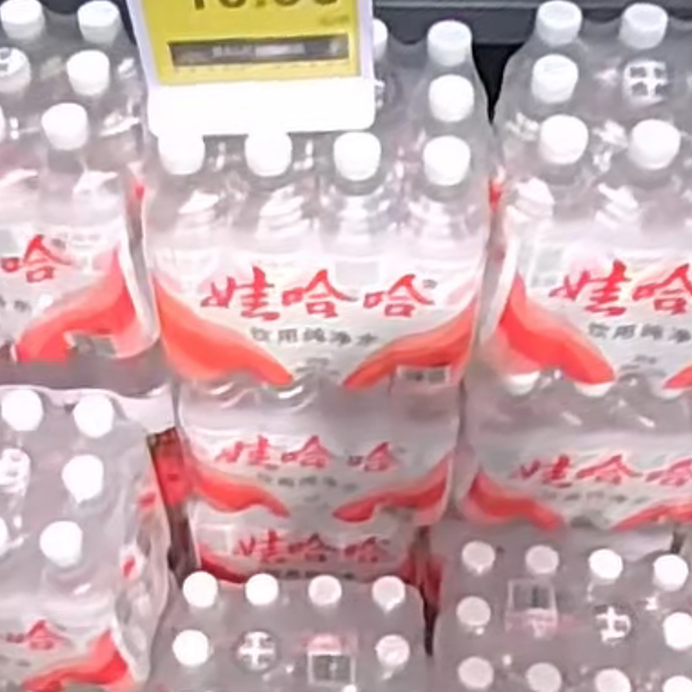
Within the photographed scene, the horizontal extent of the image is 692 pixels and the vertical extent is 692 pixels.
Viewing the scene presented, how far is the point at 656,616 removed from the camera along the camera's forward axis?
1041 millimetres

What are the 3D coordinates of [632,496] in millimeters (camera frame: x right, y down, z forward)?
(261, 138, 1010)

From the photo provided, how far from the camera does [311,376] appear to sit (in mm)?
909

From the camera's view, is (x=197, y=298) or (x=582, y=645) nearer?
(x=197, y=298)

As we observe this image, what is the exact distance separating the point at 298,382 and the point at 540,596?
1.087 ft

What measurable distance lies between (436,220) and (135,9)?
244mm

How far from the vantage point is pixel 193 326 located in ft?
2.83

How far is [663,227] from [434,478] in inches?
13.82

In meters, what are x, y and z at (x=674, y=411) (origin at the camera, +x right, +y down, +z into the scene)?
(0.277, 0.056, 0.942)

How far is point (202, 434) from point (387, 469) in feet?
0.56

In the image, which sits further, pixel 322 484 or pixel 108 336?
pixel 322 484

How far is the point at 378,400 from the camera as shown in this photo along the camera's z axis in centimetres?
93.3

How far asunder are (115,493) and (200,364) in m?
0.13

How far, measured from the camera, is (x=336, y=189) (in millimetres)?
774

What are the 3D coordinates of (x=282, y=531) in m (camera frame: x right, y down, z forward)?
(-0.067, 0.195, 1.157)

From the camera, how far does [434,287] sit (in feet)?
2.67

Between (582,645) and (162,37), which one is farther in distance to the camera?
(582,645)

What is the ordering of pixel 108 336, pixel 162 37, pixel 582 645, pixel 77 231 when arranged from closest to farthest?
1. pixel 162 37
2. pixel 77 231
3. pixel 108 336
4. pixel 582 645

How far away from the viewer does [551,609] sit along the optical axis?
1.02 metres

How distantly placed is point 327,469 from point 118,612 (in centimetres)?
23.3

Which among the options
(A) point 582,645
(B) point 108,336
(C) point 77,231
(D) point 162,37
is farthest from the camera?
(A) point 582,645

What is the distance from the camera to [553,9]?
817 millimetres

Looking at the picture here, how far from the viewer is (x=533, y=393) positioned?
0.93 metres
